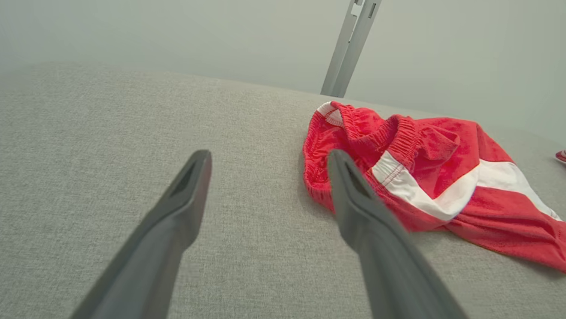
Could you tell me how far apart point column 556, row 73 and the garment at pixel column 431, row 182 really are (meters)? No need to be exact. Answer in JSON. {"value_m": 0.93}
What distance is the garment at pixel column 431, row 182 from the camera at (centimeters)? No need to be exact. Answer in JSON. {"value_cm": 27}
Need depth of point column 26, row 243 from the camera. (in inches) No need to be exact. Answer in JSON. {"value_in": 7}
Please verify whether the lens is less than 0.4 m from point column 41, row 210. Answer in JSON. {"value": true}
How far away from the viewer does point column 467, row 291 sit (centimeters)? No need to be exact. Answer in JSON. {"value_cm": 26}
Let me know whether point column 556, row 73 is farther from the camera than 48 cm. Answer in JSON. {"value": true}
